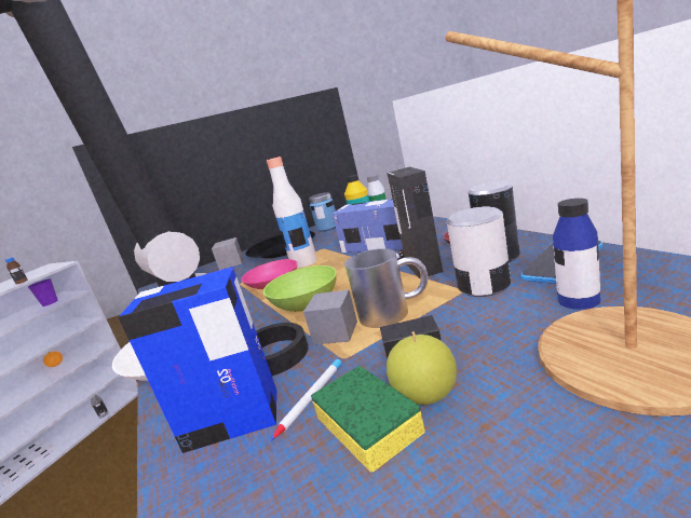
the bowl @ (299,286) z distance from camera (inches):
28.7
point (220,256) camera range (inches):
39.5
Euclidean distance the block @ (227,254) to the bottle @ (577,256) (inches):
30.6
the bowl @ (299,286) distance from the sponge @ (368,417) (inches):
15.7
the block @ (227,254) range from camera (inches):
39.6
